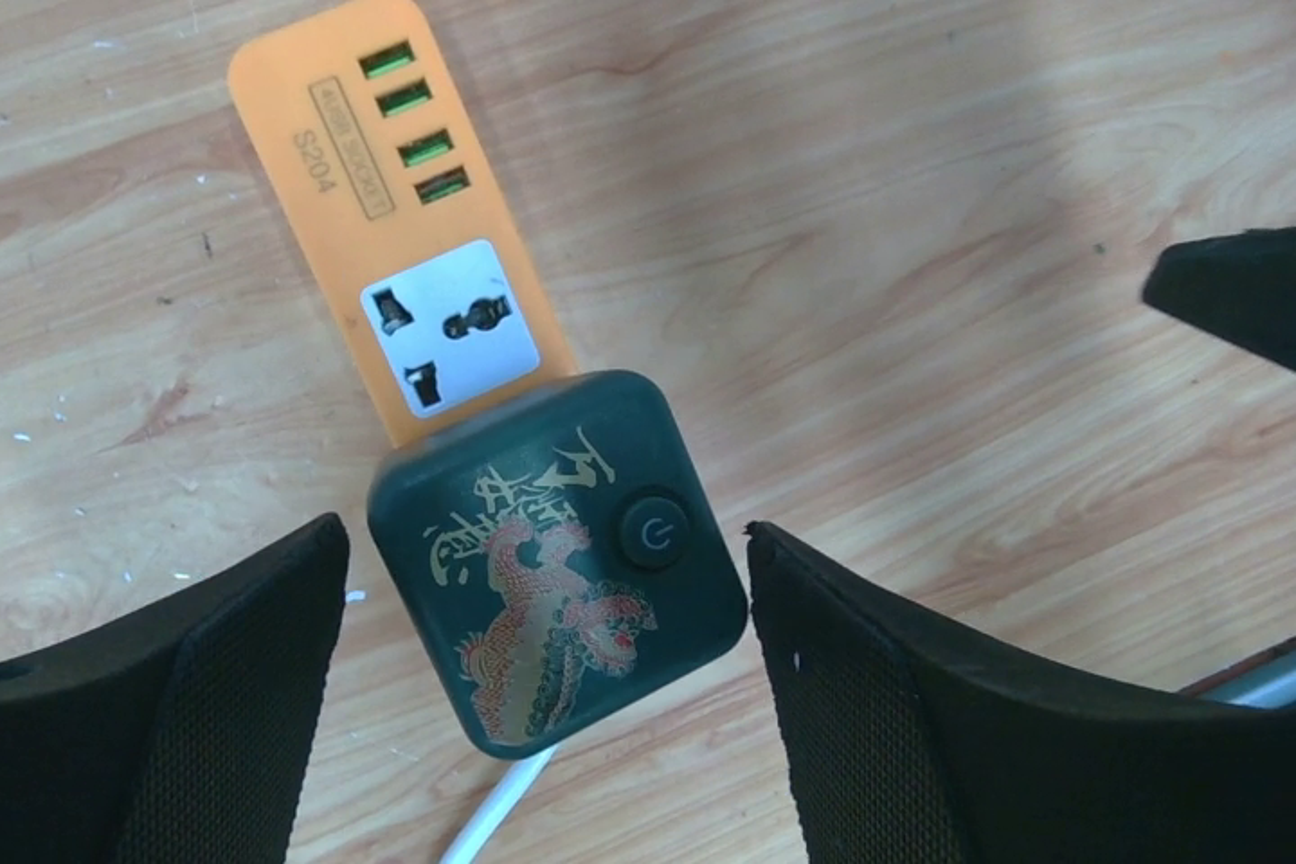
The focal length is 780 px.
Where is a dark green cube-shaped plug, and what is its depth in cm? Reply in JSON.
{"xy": [540, 513], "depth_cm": 13.2}
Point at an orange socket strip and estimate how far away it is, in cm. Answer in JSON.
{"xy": [355, 117], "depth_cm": 18.0}
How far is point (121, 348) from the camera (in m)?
0.205
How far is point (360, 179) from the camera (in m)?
0.181
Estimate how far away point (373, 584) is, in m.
0.219
